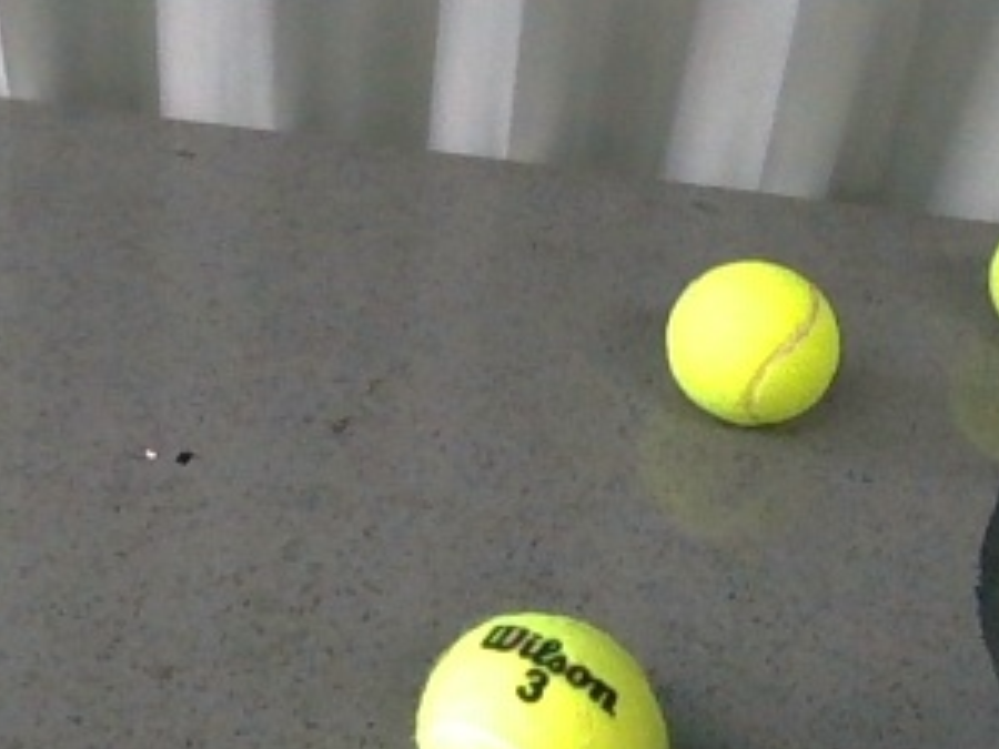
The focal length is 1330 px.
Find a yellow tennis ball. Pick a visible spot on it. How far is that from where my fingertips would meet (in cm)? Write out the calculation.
Where the fingertips would meet: pixel (421, 529), depth ≈ 10.2 cm
Yellow tennis ball: pixel (541, 737), depth ≈ 34.3 cm
Forward = object depth - fingertip depth = 34.3 - 10.2 = 24.1 cm
Right of the fingertips ≈ 5.2 cm
Down from the fingertips ≈ 10.5 cm
Total distance = √(forward² + right² + down²) = √(24.1² + 5.2² + 10.5²) = 26.8 cm
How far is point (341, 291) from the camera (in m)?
0.621
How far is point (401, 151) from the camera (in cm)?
74.8
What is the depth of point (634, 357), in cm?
58.1
